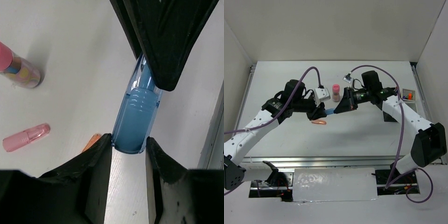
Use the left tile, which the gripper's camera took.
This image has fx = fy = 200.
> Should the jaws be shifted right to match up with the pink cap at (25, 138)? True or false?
false
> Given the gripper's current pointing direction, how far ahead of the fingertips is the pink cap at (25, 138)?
about 0.114 metres
